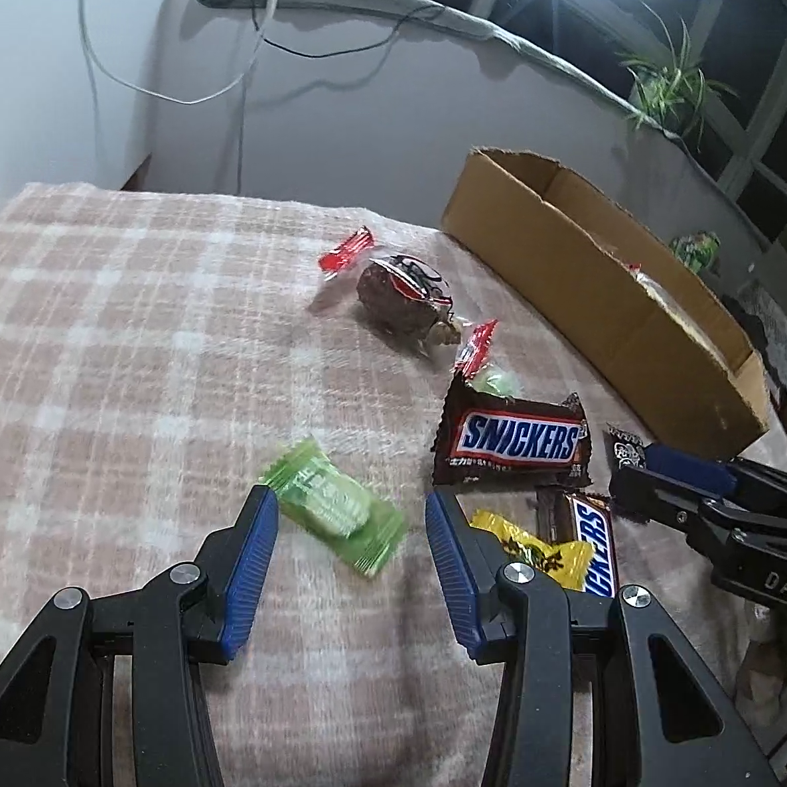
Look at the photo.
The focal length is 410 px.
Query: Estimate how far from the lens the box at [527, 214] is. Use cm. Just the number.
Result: 20.6
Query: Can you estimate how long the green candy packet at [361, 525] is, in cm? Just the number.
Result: 4.8
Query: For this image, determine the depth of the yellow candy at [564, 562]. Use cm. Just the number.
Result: 11.0
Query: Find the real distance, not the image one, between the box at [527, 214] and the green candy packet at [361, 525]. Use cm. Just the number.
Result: 19.4
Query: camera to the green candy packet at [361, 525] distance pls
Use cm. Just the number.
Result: 12.3
